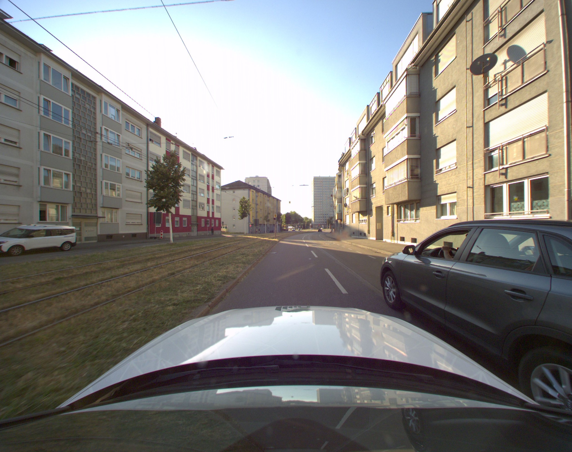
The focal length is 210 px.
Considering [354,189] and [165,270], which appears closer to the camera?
[165,270]

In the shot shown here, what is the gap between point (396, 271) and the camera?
3855 millimetres

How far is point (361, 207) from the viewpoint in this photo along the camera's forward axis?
79.9 ft

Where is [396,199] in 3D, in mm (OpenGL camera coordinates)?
(7743, 1795, -15607)

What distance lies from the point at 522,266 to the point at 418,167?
14183 millimetres

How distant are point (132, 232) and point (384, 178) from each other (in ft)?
95.4

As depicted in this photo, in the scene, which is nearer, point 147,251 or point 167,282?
point 167,282

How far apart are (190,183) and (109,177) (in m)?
18.2

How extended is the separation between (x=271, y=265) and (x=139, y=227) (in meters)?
26.2

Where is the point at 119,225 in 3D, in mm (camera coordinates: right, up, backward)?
(-19293, -24, -24187)

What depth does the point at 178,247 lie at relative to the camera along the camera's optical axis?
51.6 feet

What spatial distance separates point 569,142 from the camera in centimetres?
645

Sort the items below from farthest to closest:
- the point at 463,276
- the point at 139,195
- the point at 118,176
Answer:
the point at 139,195 > the point at 118,176 > the point at 463,276

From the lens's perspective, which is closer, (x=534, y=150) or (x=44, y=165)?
(x=534, y=150)

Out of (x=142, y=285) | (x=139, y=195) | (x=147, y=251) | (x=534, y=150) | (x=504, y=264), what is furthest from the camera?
(x=139, y=195)

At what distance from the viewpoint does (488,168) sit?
30.7 feet

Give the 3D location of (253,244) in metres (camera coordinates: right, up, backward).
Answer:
(-2.89, -1.58, -16.96)

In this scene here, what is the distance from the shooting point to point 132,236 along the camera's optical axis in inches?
1032

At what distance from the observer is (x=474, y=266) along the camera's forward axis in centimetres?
220

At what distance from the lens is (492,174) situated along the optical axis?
8.98 metres

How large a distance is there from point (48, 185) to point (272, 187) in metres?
18.5

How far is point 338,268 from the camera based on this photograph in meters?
7.64

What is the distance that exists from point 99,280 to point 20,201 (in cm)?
1754
